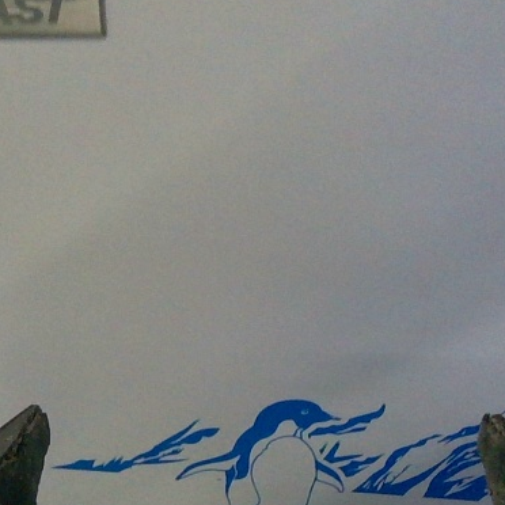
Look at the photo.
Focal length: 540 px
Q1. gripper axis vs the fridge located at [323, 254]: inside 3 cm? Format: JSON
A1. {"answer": false}

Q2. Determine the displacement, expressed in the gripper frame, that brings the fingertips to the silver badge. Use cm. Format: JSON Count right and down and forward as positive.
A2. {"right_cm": -8.7, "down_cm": -6.9, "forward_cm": 16.9}

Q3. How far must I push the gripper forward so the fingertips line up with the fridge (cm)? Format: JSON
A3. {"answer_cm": 16.1}

